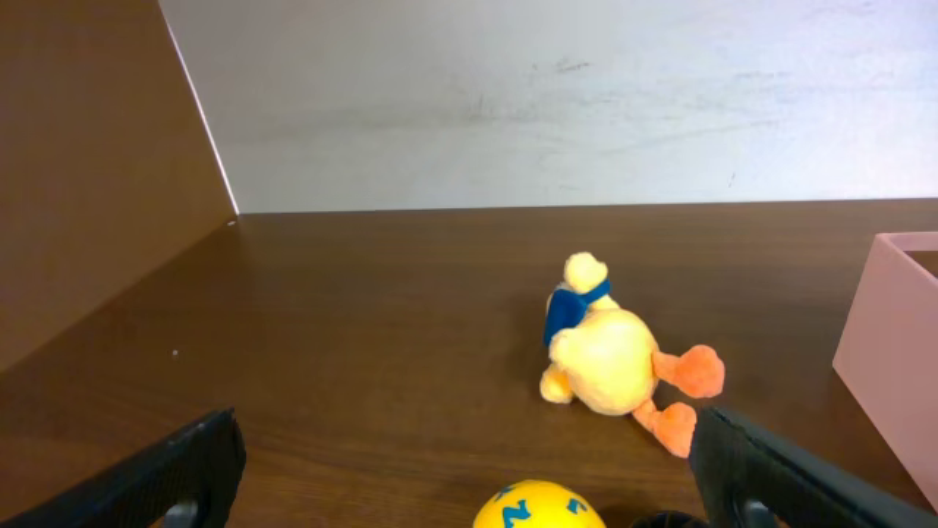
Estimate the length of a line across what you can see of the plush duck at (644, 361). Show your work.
Physical size ≈ 12.0 cm
Opposite edges: (547, 317), (715, 394)
Size in the image = sqrt((715 - 547)^2 + (394 - 317)^2) = 185 px
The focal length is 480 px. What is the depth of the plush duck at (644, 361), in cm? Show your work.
Depth = focal length * physical size / size in the image = 480 * 12.0 / 185 = 31.1 cm
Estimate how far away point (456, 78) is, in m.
0.575
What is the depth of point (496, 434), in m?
0.315
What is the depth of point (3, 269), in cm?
45.0
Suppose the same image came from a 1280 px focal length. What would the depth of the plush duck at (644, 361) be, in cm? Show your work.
Depth = focal length * physical size / size in the image = 1280 * 12.0 / 185 = 83.0 cm
